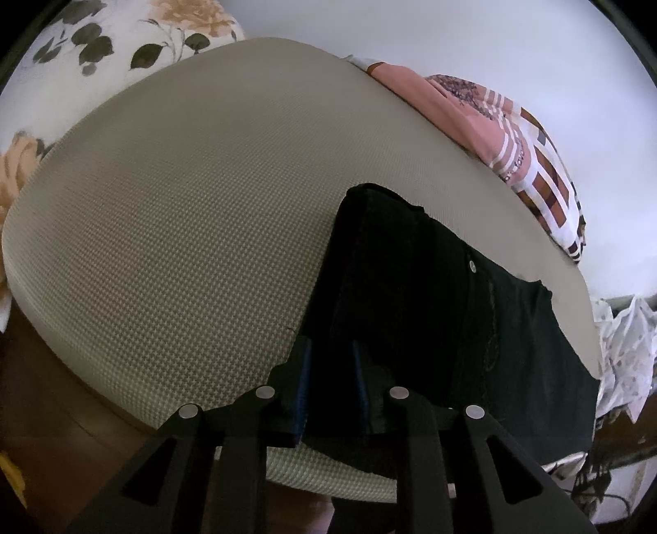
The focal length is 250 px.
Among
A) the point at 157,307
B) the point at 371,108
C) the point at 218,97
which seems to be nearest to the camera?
the point at 157,307

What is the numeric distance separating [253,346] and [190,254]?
0.225 ft

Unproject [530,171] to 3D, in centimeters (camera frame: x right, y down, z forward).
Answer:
(39.0, -20.6, 33.8)

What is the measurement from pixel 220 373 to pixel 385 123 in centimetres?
34.4

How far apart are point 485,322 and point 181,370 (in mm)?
217

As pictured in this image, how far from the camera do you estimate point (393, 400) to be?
74 mm

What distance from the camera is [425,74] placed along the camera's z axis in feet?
1.387

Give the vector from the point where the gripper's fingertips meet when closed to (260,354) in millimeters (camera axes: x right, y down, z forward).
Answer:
(-38, 8, 3)

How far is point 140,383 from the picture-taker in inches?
3.92

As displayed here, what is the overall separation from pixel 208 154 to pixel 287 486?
0.792 ft

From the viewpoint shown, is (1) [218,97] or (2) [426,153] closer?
(1) [218,97]

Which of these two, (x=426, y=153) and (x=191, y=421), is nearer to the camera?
(x=191, y=421)

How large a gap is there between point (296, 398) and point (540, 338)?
311 millimetres

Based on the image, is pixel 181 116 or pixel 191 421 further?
pixel 181 116

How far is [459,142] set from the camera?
0.372 metres

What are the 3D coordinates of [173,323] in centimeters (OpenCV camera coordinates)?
(-8.6, 2.6, 12.0)

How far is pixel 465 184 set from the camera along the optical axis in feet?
1.032

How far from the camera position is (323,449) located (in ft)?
0.364

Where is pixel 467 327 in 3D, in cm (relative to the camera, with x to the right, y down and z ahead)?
(10.2, 3.6, 16.2)

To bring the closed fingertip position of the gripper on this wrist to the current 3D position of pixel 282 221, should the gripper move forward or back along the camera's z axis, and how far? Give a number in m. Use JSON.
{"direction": "forward", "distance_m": 0.041}

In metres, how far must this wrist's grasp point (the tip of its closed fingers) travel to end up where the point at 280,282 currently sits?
0.049

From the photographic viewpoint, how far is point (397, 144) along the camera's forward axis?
11.01 inches

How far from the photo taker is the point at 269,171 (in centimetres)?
18.5

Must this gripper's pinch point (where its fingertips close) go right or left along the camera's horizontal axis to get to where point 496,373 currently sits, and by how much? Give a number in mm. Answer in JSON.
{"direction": "right", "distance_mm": 142}

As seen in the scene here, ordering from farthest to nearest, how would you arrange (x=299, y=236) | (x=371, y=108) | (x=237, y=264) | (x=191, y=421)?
1. (x=371, y=108)
2. (x=299, y=236)
3. (x=237, y=264)
4. (x=191, y=421)

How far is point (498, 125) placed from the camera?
33.6 centimetres

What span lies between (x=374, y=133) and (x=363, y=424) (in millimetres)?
304
